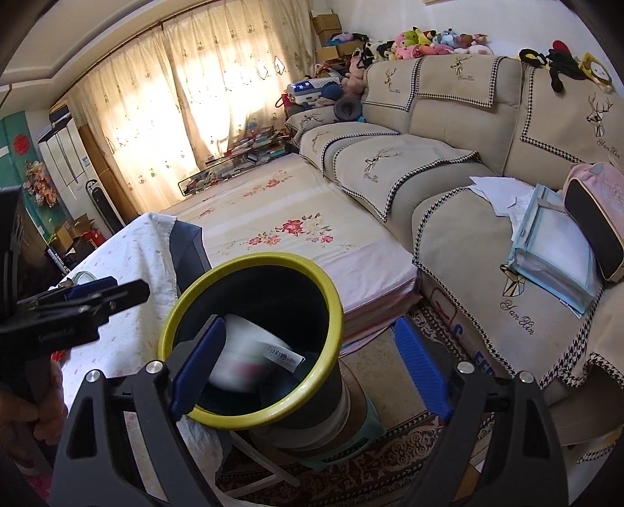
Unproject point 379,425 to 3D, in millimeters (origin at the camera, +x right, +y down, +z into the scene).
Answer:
(188, 462, 511)

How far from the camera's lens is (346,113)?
1.76 metres

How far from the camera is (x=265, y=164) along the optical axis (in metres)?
2.31

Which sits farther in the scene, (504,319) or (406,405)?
(406,405)

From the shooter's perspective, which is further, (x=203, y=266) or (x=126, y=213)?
(x=126, y=213)

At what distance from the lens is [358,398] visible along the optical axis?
444 mm

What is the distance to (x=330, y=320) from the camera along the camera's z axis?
0.749 feet

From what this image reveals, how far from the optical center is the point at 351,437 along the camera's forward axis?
39.1 cm

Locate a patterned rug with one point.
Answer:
[390,456]

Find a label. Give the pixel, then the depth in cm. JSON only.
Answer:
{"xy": [286, 357], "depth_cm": 33.3}

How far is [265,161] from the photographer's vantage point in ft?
7.60

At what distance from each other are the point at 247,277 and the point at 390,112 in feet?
5.46

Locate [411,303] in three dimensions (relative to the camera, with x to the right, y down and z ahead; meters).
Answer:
(0.410, 0.194, 0.893)

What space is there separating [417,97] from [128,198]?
315.2 cm

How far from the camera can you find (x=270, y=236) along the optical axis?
1.27 m

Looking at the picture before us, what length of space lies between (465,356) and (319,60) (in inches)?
116.73

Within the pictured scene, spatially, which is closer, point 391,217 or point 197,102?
point 391,217

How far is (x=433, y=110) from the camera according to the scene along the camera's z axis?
1.06 m

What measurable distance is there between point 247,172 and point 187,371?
245.2 centimetres

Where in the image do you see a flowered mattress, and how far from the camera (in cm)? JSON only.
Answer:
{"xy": [296, 230], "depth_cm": 124.2}
